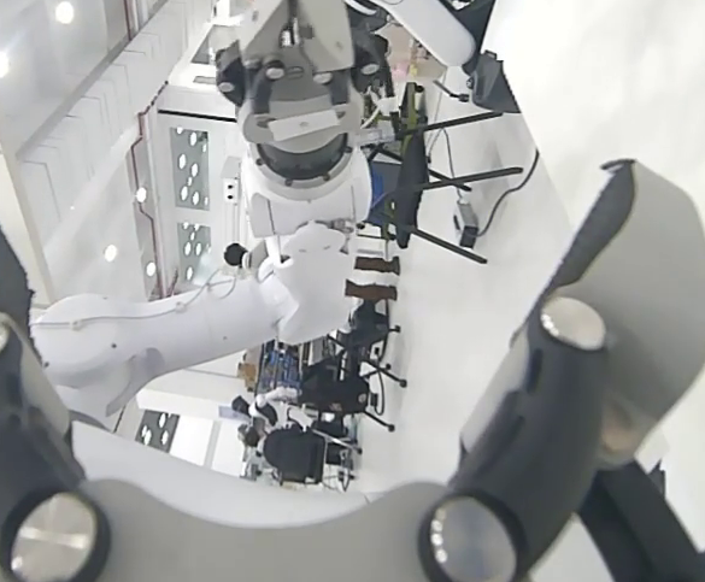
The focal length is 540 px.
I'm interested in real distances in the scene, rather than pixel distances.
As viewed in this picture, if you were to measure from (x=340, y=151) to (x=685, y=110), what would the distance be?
19.3 cm

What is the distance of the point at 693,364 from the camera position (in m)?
0.086

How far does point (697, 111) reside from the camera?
0.903 ft

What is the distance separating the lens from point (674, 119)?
294 millimetres

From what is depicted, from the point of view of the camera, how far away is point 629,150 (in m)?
0.336

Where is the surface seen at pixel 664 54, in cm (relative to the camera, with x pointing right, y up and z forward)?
(17.8, 13.6, 29.6)

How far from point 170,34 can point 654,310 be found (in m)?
5.360

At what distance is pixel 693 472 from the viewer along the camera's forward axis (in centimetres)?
29.6

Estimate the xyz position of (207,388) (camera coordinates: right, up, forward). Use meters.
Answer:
(-1.251, -0.766, 4.799)

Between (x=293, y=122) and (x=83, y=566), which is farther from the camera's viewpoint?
(x=293, y=122)

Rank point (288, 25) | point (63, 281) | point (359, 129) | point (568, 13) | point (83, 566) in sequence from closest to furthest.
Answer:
point (83, 566), point (288, 25), point (359, 129), point (568, 13), point (63, 281)

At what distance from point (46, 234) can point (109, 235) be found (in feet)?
3.073

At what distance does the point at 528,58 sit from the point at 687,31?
240mm

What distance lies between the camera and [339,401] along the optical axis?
389.6cm

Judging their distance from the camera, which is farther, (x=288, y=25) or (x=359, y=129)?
(x=359, y=129)

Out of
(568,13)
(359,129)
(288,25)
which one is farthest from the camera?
(568,13)

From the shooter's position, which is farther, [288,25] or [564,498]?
[288,25]

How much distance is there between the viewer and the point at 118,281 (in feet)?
16.907

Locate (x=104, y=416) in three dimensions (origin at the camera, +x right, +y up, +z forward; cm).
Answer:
(-26.6, -12.5, 59.7)

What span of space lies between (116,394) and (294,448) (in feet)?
10.699

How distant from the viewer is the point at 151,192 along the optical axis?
509.4cm

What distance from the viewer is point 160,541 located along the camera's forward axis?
67mm

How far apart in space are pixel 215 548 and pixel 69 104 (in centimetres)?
480.7
